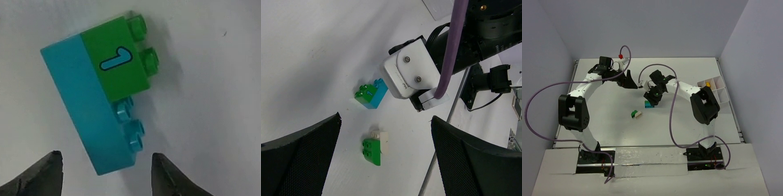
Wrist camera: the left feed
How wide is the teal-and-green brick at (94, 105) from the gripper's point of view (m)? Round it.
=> 0.04
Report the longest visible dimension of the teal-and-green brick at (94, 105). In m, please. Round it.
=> 0.06
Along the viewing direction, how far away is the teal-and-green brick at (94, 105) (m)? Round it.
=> 0.15
